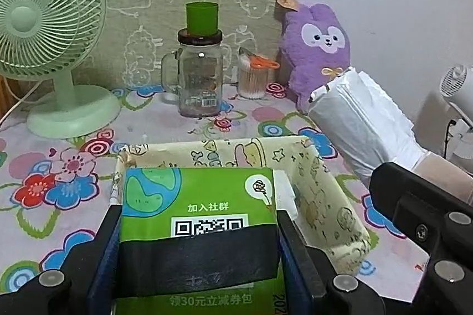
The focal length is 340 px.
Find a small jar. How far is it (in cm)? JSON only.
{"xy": [253, 81], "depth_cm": 61.9}
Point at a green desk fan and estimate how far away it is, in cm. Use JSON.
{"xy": [34, 32], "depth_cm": 38.9}
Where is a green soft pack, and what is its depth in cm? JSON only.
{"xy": [201, 271], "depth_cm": 9.0}
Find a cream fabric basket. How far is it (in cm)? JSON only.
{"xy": [331, 205], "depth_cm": 27.5}
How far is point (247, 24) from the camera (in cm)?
64.6
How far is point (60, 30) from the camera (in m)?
0.403
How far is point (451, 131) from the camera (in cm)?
64.5
